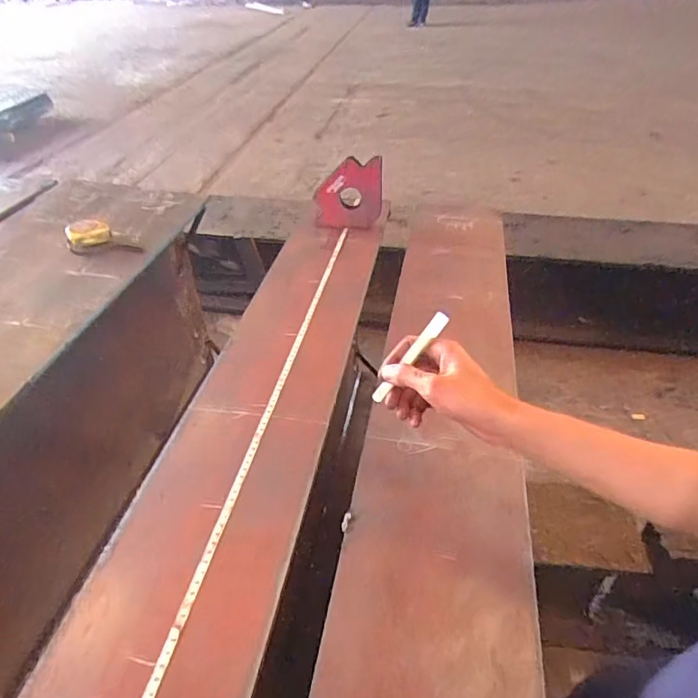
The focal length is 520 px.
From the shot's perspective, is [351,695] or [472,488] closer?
[351,695]

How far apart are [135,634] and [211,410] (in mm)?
264

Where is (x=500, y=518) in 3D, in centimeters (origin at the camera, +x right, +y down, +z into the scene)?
(15.4, 17.2, 52.7)

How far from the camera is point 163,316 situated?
121.7cm

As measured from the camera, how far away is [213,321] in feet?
7.247

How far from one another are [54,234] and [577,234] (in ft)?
5.869

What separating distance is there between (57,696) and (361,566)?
260 millimetres

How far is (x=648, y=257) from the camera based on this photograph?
6.603 feet

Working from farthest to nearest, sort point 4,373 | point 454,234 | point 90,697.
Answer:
point 454,234
point 4,373
point 90,697

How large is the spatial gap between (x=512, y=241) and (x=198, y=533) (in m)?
1.788

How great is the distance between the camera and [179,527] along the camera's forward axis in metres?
0.524

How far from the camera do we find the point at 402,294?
88.9 centimetres

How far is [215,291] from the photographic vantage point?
2.513m

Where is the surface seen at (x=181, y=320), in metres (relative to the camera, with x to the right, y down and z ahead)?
(-0.408, -0.069, 1.263)

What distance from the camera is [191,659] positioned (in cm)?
42.8

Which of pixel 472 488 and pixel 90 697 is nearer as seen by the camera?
pixel 90 697

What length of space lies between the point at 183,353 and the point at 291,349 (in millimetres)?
636

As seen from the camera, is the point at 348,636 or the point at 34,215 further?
the point at 34,215

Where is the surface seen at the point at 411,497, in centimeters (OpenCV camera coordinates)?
(6.6, 15.7, 54.5)

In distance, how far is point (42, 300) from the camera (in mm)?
782

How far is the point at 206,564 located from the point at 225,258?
1.956 metres

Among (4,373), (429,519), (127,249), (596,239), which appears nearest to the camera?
(429,519)

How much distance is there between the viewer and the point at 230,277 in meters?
2.451
